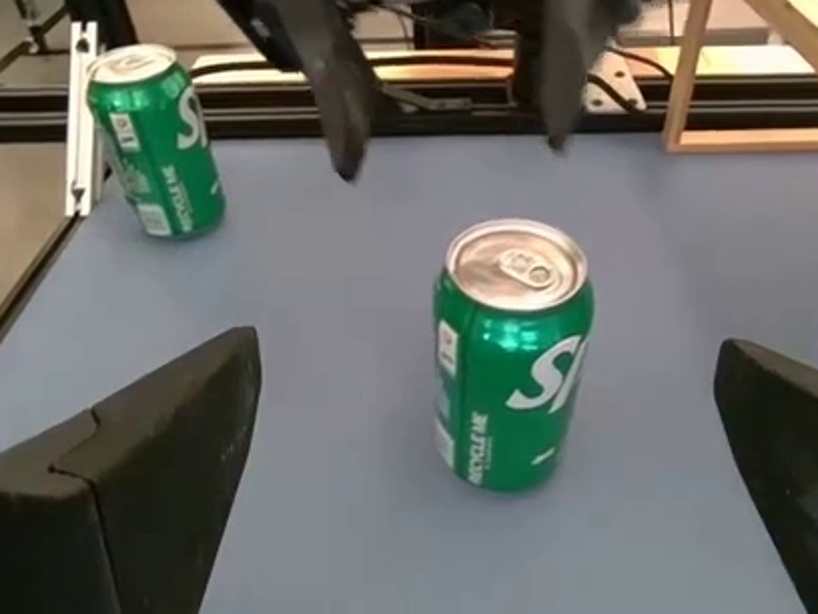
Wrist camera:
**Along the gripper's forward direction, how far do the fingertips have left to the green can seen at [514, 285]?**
0.13 m

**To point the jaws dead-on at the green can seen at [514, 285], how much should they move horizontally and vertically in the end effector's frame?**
0.02 m right and 0.04 m down

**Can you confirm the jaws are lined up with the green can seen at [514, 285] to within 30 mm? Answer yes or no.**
No

